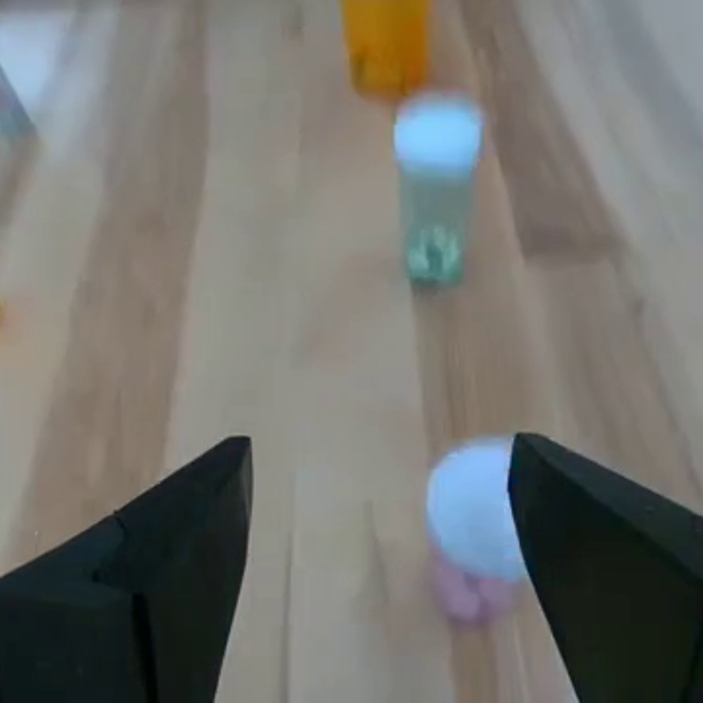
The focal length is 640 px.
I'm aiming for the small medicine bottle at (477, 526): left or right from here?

Right.

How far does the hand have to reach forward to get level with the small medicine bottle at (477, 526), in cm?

About 1.0 centimetres.

